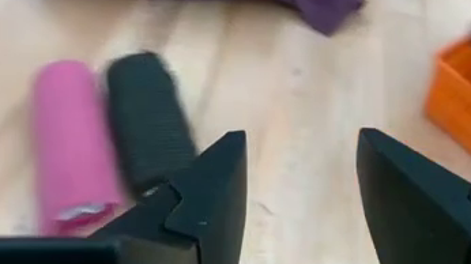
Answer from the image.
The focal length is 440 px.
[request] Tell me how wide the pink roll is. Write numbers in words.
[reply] Forty-one millimetres
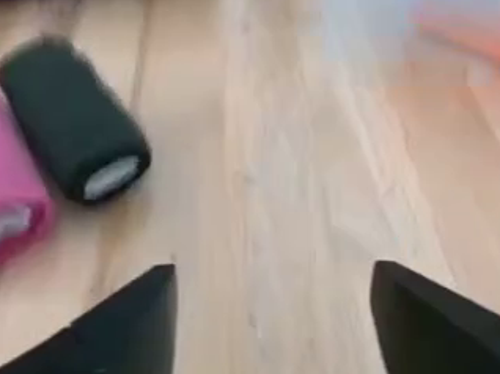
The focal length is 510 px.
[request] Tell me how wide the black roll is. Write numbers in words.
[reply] Forty-four millimetres
